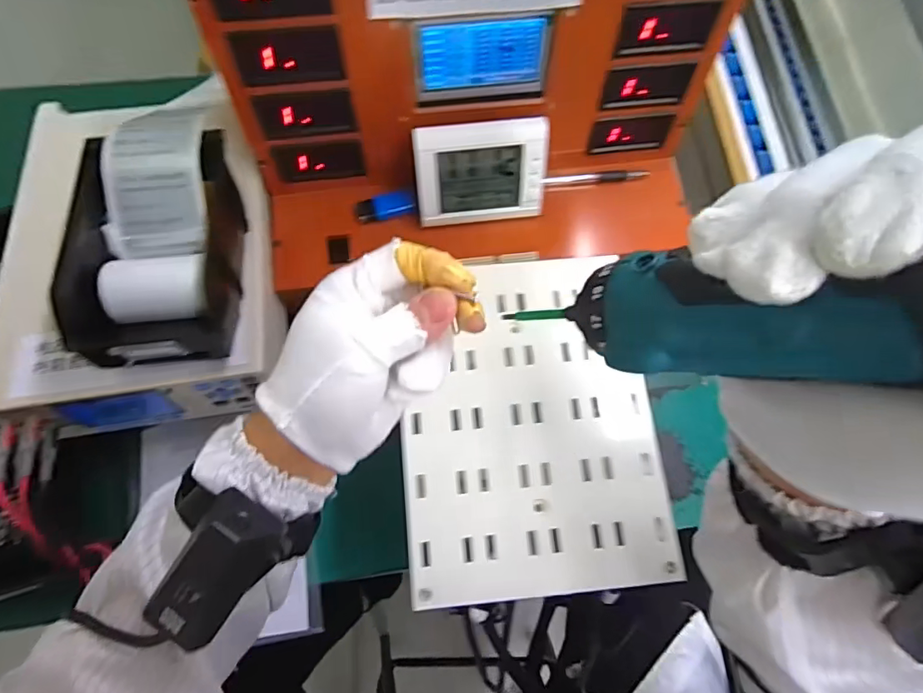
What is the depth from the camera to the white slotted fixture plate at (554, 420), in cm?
37.0
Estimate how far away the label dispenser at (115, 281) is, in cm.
42.1
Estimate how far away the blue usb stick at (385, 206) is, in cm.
50.3
